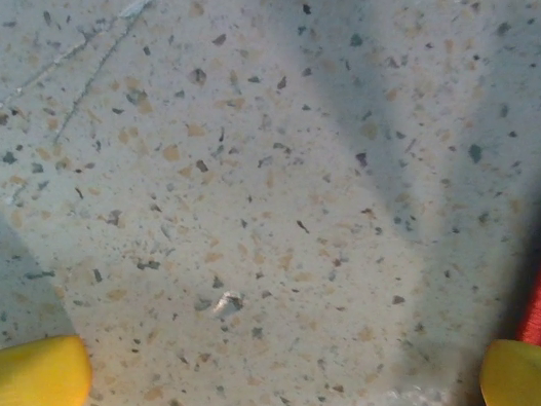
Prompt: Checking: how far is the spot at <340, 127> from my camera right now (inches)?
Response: 3.6 inches from the camera.

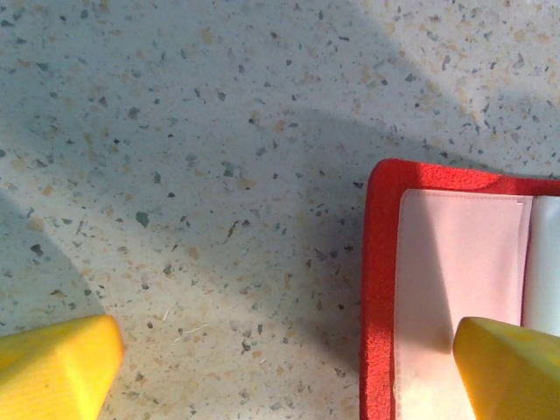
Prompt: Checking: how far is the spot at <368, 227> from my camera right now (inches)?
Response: 3.7 inches from the camera.

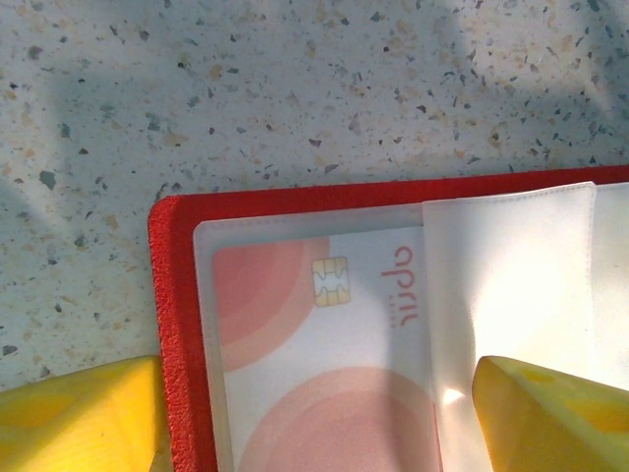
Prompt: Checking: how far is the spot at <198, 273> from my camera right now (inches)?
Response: 3.3 inches from the camera.

